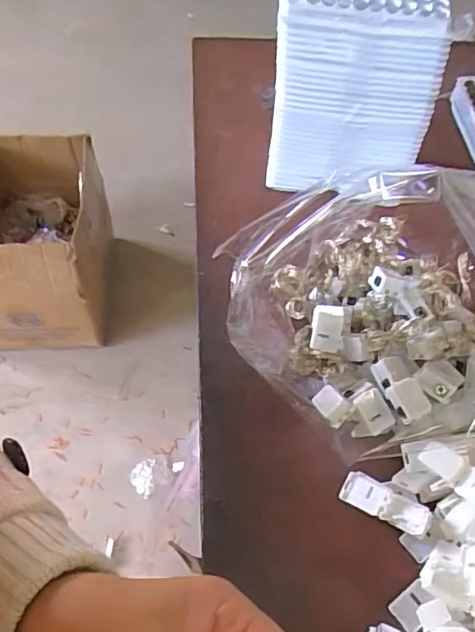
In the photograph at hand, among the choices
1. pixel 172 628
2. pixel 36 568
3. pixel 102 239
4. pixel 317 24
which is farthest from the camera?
pixel 102 239

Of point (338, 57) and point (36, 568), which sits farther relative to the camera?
point (338, 57)

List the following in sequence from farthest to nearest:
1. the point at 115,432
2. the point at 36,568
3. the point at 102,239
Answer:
1. the point at 102,239
2. the point at 115,432
3. the point at 36,568

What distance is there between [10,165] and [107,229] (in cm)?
26.3

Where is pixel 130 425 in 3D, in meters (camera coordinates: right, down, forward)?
(-0.230, 0.239, 1.158)

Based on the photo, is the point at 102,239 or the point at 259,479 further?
the point at 102,239

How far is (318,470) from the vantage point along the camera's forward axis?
35.5 cm

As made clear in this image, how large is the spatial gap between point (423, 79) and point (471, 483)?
30.7 centimetres

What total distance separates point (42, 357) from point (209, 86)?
821mm

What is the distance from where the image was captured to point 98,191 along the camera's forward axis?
1.311m

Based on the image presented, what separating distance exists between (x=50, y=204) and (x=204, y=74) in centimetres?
79.1

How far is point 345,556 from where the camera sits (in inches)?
12.83

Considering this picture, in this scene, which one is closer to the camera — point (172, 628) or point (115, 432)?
point (172, 628)

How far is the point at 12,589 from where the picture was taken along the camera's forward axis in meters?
0.223

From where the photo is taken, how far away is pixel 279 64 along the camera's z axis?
44.2 centimetres

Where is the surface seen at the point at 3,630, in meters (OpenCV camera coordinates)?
(-0.098, 0.132, 0.218)

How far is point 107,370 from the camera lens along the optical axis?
123.5 cm

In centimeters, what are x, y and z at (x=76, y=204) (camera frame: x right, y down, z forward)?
(-39.4, -26.8, 136.8)

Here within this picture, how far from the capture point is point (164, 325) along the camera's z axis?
4.605ft

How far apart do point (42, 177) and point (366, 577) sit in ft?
4.071

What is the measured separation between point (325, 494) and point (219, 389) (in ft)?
0.356

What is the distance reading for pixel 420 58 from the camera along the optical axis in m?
0.421

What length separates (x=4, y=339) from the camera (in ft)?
4.027
